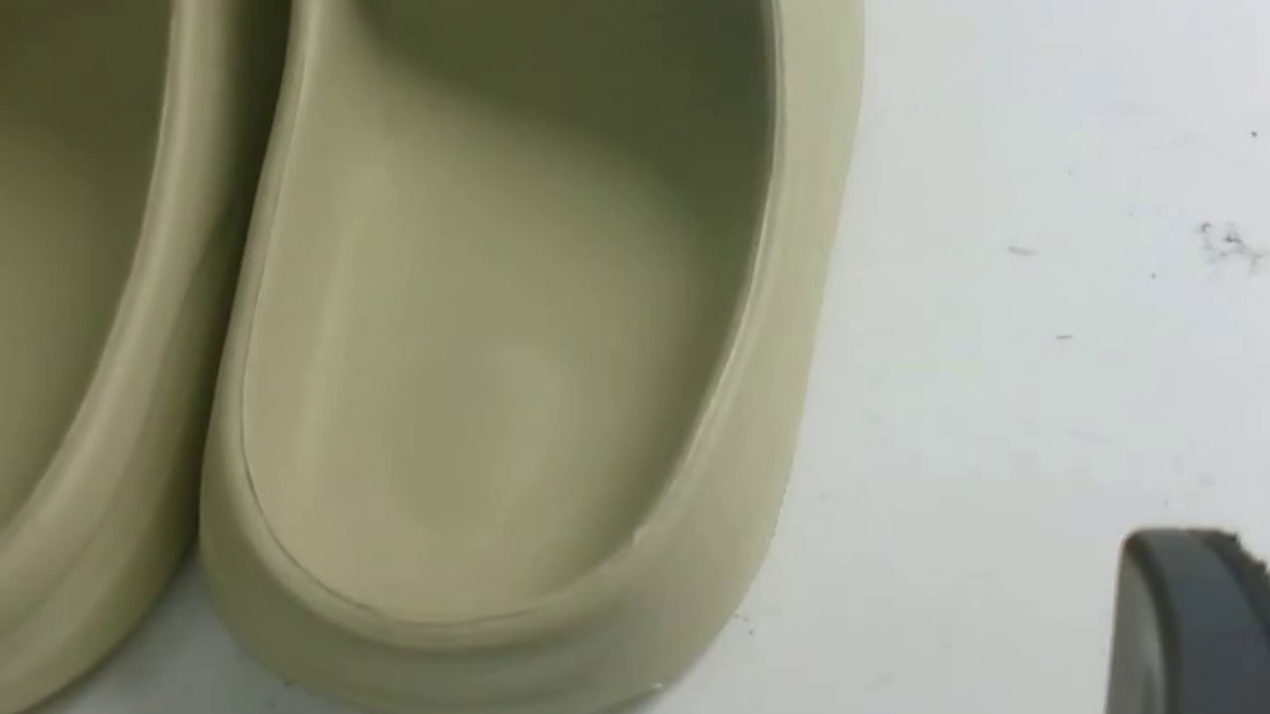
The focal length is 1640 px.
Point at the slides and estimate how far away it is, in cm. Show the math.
Pixel: (520, 218)
Edge pixels: (260, 183), (826, 280)
Span in the image = √((826 - 260)² + (280 - 183)²) = 574 px
Physical span ≈ 9.7 cm
Distance from the camera = focal length × physical span / span in the image = 1640 × 9.7 / 574 = 27.7 cm
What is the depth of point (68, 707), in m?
0.255
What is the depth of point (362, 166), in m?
0.294
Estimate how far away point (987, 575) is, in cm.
27.3
